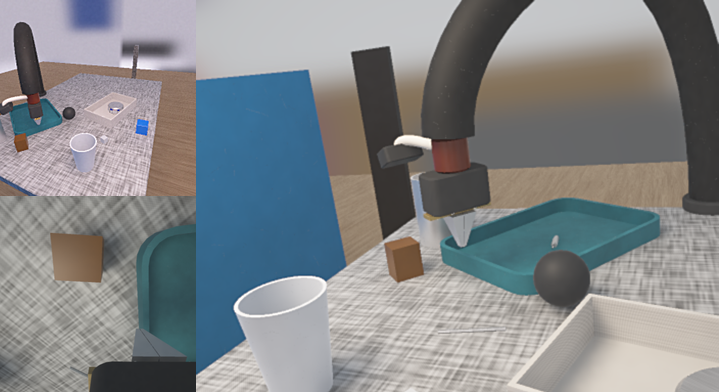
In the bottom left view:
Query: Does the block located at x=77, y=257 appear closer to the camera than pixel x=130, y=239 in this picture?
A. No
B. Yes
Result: B
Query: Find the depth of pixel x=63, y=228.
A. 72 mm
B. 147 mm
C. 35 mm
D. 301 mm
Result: B
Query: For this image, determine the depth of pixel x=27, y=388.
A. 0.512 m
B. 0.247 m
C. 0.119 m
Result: B
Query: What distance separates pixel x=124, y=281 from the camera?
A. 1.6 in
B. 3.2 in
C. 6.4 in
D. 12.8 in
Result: C
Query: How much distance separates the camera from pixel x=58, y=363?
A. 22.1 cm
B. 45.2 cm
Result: A
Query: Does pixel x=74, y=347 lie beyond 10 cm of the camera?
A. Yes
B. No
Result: A
